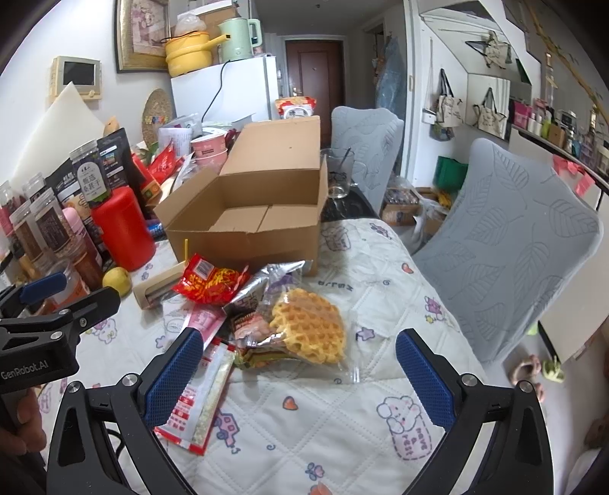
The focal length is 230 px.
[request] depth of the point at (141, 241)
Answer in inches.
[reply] 15.0 in.
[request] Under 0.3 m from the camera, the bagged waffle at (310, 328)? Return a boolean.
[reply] true
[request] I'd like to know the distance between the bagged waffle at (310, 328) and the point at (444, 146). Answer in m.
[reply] It comes to 2.211 m.
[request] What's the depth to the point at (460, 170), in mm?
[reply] That's 1600 mm.
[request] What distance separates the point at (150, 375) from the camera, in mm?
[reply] I'd say 65 mm.
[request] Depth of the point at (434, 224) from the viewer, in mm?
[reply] Depth: 1377 mm.
